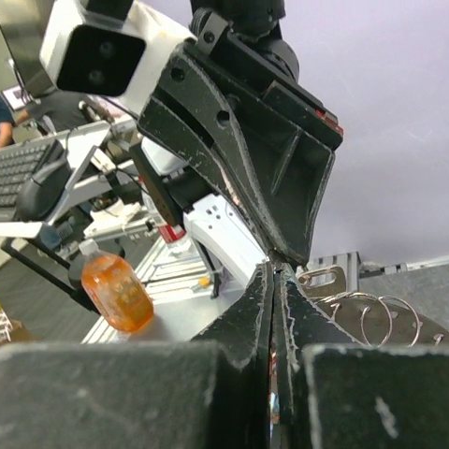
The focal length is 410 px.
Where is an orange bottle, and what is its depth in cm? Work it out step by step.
Location: (110, 282)
Endpoints: (83, 242), (141, 327)
Size in the image = √((141 - 83)² + (327 - 242)²) = 103 px
Physical size ≈ 20.3 cm
Depth = focal length × physical size / size in the image = 410 × 20.3 / 103 = 80.8 cm
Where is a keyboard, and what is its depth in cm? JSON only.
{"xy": [1, 170], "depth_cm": 66.5}
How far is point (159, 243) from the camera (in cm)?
116.3
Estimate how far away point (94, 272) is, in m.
0.765
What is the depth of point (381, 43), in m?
0.627
